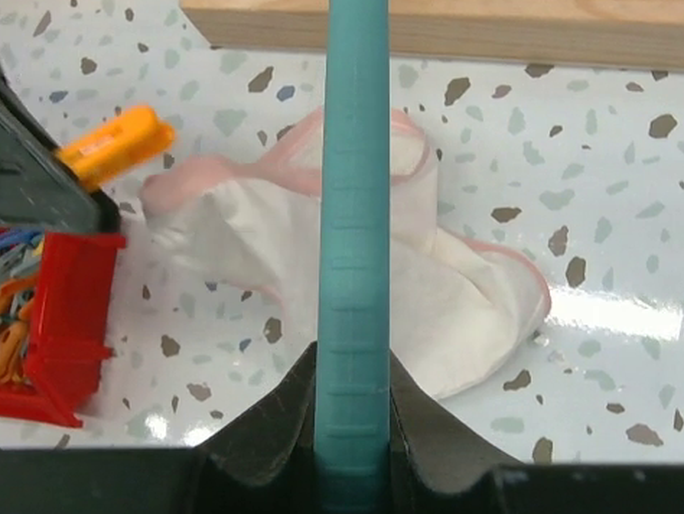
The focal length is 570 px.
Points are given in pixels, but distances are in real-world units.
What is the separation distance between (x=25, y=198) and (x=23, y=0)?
0.436m

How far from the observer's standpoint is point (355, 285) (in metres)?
0.081

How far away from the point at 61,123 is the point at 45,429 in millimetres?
264

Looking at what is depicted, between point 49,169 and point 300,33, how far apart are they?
0.264 meters

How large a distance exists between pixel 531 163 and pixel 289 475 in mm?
365

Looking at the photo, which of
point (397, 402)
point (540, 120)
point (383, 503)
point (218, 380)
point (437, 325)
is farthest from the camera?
point (218, 380)

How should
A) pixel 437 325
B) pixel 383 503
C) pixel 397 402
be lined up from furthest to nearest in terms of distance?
pixel 437 325 > pixel 397 402 > pixel 383 503

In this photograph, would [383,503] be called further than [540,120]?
No

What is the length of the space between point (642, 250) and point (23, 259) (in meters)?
0.451

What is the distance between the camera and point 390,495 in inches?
2.78

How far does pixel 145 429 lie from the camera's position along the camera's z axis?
16.96 inches

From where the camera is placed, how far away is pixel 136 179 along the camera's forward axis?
1.571 ft

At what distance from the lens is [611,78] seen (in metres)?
0.389

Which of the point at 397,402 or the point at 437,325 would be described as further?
the point at 437,325

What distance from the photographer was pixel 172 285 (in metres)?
0.450

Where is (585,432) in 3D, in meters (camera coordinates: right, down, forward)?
(0.154, 0.111, 0.348)

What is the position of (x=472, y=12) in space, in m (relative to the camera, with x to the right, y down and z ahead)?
(0.084, -0.158, 0.371)

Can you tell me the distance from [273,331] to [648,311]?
25.5 cm

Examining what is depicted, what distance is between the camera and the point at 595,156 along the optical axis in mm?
381

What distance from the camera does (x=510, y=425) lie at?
361 millimetres

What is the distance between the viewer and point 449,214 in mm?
400

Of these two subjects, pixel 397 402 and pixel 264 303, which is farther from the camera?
pixel 264 303

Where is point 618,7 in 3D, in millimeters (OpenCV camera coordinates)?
(168, -151, 345)
